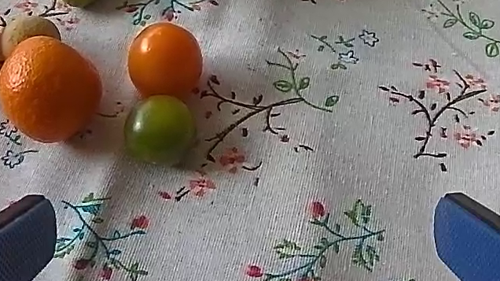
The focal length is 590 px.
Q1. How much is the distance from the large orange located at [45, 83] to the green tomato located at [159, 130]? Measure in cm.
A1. roughly 4.5 cm

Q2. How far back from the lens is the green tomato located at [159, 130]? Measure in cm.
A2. Close to 21.1 cm.

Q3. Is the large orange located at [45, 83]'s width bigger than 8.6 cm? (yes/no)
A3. No.

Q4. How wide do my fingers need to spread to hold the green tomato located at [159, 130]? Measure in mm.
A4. Just about 26 mm.

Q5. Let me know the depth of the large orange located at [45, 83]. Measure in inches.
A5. Around 7.9 in.

